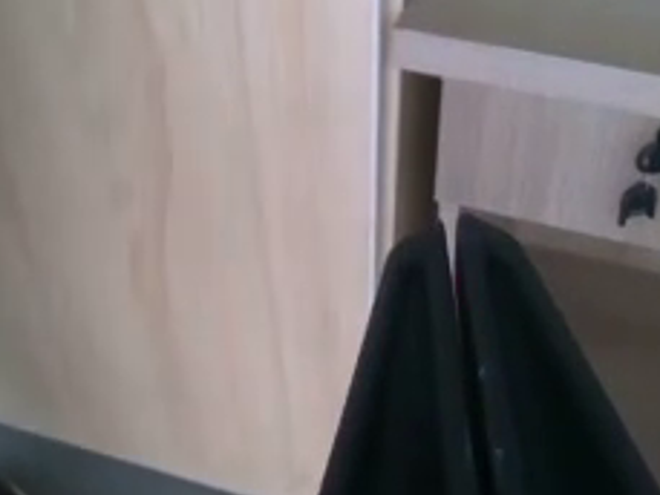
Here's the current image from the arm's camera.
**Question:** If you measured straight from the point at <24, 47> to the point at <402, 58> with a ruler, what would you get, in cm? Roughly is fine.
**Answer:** roughly 27 cm

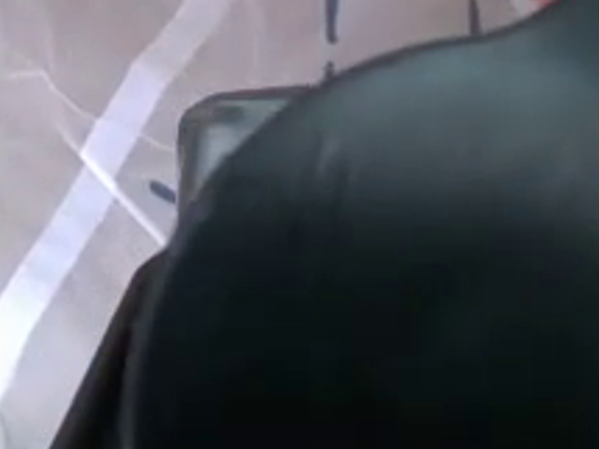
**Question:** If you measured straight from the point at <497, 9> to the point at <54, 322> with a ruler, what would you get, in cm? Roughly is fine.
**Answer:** roughly 11 cm

